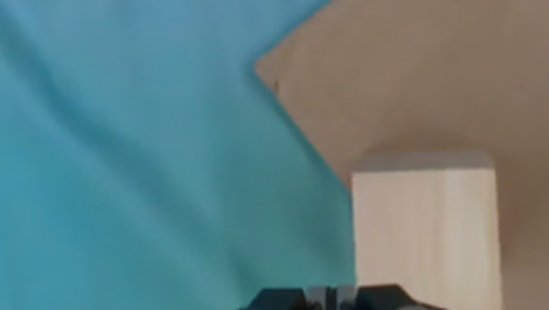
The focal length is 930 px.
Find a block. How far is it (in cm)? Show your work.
Location: (424, 193)
Edges: (356, 238), (498, 231)
Size in pixels = √((498 − 356)² + (238 − 231)²) = 142 px
Real size ≈ 5.8 cm
Distance from the camera = focal length × real size / size in pixels = 930 × 5.8 / 142 = 38.0 cm
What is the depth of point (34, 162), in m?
0.456
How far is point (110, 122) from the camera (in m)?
0.453
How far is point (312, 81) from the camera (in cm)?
44.1
